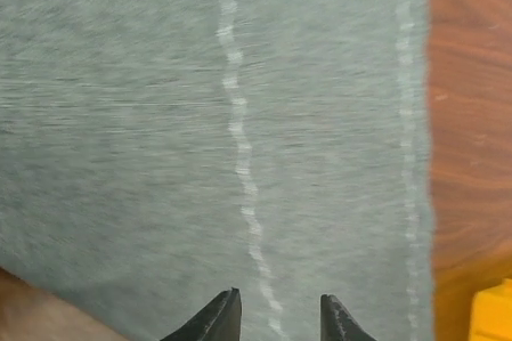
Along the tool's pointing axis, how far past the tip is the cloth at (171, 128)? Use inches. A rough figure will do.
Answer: 3 inches
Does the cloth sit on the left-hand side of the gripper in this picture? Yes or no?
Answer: yes
